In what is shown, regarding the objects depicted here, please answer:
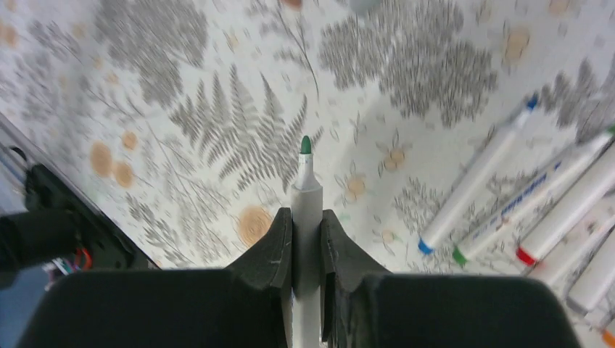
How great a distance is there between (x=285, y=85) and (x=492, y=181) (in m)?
0.160

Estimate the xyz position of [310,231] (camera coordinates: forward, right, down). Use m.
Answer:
(0.129, 0.000, 0.022)

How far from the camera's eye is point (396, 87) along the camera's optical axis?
21.0 cm

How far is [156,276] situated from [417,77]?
205 mm

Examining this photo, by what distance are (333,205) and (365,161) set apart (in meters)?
0.042

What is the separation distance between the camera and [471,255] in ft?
0.636

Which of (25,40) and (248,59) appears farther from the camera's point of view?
(25,40)

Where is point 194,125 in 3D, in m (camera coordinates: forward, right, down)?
(0.287, -0.107, -0.048)

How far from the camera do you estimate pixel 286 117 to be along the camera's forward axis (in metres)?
0.247

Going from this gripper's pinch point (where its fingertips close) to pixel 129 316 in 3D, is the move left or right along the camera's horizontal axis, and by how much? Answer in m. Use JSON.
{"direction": "left", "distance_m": 0.018}

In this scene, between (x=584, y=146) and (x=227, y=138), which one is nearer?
(x=584, y=146)

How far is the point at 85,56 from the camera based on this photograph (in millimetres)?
339

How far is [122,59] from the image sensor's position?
31.5 centimetres

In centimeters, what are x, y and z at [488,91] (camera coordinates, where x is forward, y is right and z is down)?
(18.8, 10.8, -5.2)

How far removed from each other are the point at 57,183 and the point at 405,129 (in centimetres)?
41.2

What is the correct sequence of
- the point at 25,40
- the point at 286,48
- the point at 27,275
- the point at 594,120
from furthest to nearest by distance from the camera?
the point at 27,275 > the point at 25,40 > the point at 286,48 > the point at 594,120

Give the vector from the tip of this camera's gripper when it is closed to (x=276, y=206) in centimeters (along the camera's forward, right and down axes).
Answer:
(11.2, -2.7, 0.6)

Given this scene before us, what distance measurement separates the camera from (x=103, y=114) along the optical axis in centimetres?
33.7

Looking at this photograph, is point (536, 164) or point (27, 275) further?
point (27, 275)

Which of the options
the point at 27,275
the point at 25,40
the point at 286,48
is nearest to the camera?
the point at 286,48

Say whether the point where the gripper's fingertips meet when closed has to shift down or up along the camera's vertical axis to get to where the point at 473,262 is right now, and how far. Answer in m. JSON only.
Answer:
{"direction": "down", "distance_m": 0.036}

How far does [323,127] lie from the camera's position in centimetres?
23.5

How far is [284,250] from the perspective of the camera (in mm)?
93

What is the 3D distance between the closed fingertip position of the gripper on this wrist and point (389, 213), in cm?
9.3

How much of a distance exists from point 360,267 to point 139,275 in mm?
56

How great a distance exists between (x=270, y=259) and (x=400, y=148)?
153mm

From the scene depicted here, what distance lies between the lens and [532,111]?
181 mm
